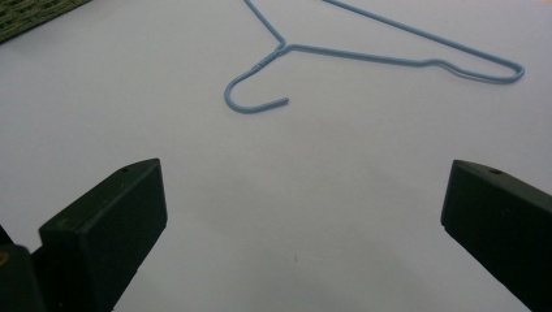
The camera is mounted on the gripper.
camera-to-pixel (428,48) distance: 11.2 inches
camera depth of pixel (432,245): 7.0 inches
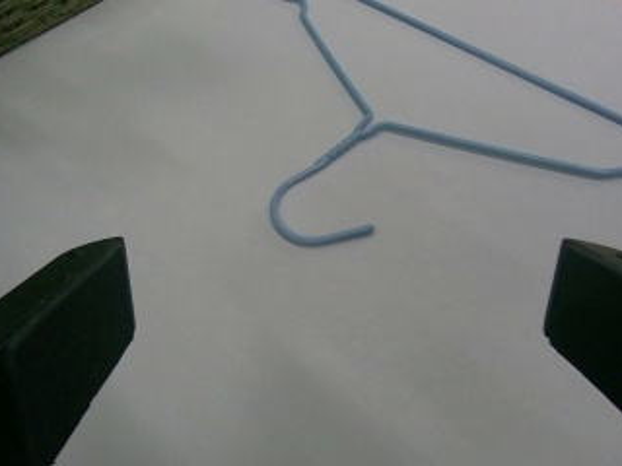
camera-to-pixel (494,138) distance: 10.4 inches
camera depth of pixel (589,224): 9.0 inches
